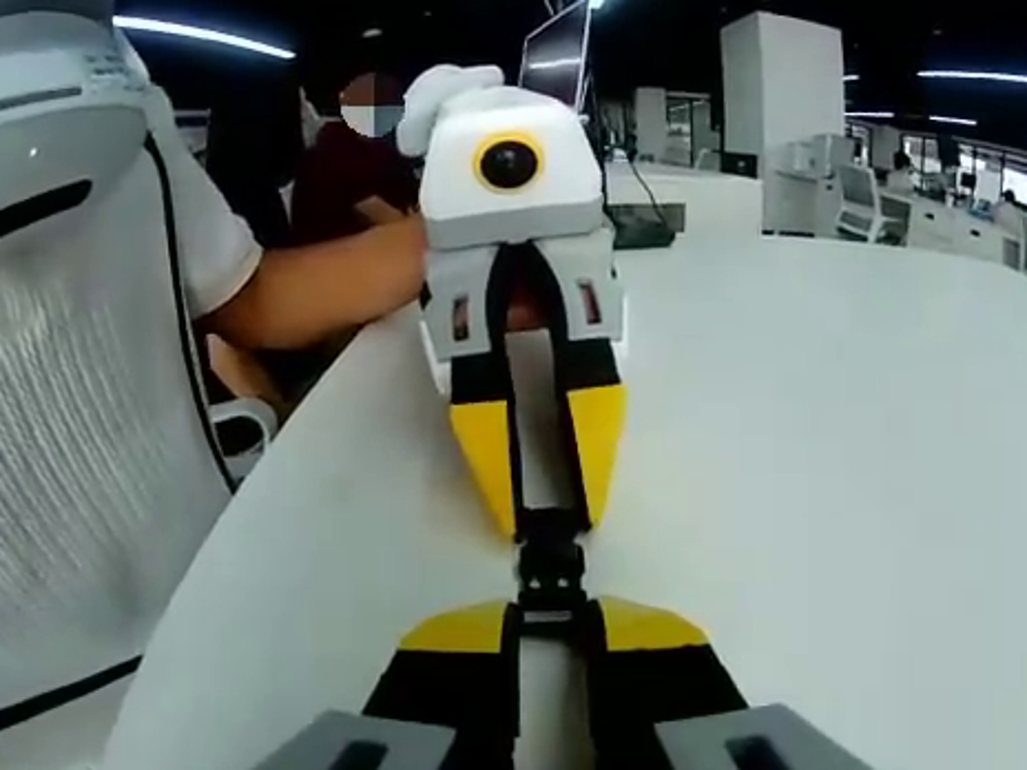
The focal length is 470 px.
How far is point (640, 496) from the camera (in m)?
0.17
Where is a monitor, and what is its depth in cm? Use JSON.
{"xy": [556, 49], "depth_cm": 70.4}
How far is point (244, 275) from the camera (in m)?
0.33
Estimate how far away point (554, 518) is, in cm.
15.4
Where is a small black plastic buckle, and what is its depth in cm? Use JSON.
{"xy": [552, 598], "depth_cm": 12.9}
